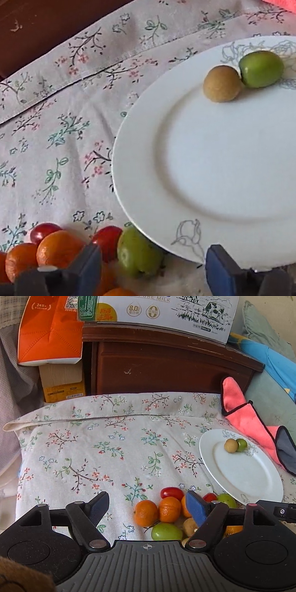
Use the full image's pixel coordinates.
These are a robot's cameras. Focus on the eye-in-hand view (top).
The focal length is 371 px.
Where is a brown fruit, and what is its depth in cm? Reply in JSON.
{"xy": [222, 83], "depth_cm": 26.8}
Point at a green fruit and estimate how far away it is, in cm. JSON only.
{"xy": [260, 69], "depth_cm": 25.8}
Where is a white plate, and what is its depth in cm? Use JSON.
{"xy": [260, 179], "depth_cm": 22.4}
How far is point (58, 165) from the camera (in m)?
0.322
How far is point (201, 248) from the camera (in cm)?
19.7
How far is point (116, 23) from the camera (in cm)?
36.9
